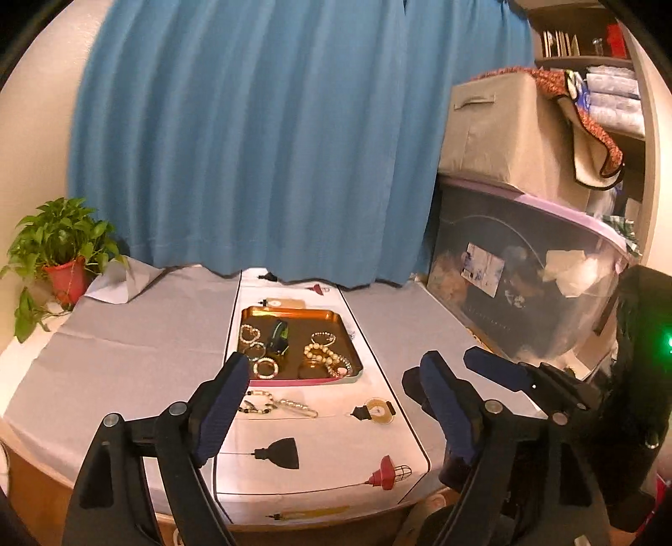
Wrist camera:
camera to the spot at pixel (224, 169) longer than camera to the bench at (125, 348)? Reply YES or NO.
YES.
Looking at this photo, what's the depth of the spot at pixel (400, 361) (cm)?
About 55.3 cm.
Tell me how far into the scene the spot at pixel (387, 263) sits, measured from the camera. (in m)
About 0.872 m.
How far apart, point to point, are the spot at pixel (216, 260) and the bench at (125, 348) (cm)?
About 40.7 cm.
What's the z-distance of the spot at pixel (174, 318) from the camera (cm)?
About 54.1 cm.
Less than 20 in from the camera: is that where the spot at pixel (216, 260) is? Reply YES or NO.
NO.
